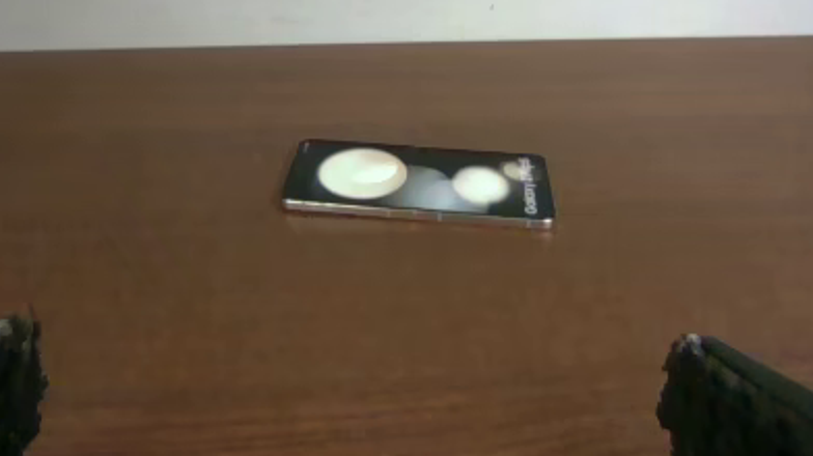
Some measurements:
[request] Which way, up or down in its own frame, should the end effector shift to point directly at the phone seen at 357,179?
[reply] down
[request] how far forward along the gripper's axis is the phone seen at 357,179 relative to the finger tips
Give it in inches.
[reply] 12.2 in
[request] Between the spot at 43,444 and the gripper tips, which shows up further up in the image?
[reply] the gripper tips
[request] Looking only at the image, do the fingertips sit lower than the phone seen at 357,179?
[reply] yes
